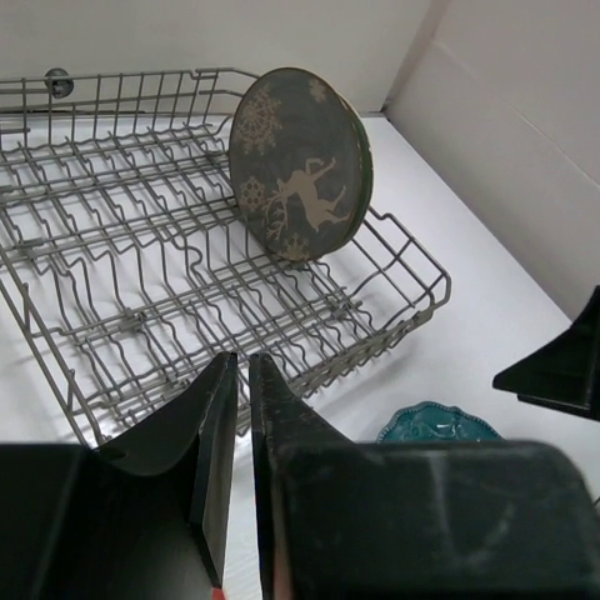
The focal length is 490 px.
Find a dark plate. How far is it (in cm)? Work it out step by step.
Location: (300, 168)
Edges: (276, 70), (322, 254)
Size in pixels = √((322 − 276)² + (254 − 70)²) = 190 px
Physical size ≈ 20.6 cm
Depth = focal length × physical size ÷ size in pixels = 490 × 20.6 ÷ 190 = 53.1 cm
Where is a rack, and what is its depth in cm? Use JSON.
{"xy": [89, 188], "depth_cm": 58.3}
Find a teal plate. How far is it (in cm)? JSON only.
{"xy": [428, 421], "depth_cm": 51.8}
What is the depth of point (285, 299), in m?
0.58
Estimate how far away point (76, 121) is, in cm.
64.5
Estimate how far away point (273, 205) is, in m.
0.59
